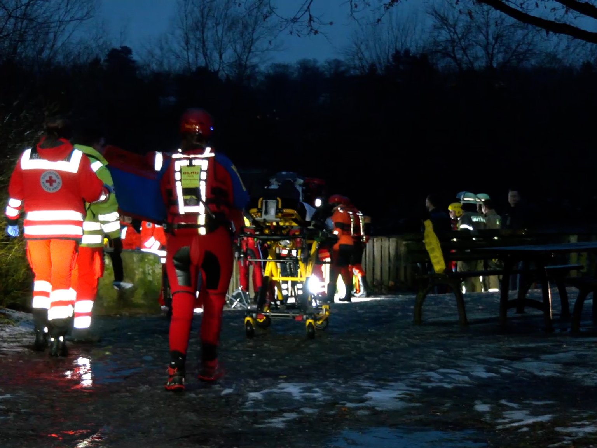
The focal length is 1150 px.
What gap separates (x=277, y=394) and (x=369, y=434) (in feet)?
4.42

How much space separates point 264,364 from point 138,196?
1755 millimetres

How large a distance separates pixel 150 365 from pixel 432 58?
4377 centimetres

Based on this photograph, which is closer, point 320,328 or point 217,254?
point 217,254

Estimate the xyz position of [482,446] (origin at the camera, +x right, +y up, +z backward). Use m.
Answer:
(0.93, -1.12, -5.82)

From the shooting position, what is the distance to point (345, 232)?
18.0 m

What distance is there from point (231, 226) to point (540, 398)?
94.2 inches

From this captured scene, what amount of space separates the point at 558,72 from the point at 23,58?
3070 centimetres

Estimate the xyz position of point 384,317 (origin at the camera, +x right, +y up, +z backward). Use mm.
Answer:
(1007, -1095, -13517)

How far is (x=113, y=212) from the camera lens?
10.1m

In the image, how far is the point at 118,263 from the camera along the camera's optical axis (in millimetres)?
13446

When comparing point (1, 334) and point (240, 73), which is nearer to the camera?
point (1, 334)

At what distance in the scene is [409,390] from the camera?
7.57 metres

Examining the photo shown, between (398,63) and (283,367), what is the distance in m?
44.0

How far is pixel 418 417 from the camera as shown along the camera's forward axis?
6604 mm

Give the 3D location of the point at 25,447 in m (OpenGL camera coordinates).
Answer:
(-1.36, -1.11, -5.69)

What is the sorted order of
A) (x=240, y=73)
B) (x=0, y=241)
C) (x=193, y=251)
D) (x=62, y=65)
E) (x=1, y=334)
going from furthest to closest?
(x=240, y=73) > (x=62, y=65) > (x=0, y=241) > (x=1, y=334) > (x=193, y=251)

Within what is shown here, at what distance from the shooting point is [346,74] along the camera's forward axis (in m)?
57.4

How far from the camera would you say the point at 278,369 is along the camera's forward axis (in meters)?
8.55

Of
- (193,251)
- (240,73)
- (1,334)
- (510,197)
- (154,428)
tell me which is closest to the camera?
(154,428)

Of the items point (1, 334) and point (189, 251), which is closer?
point (189, 251)

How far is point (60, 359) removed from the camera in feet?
29.6

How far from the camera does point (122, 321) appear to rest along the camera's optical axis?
12.5m
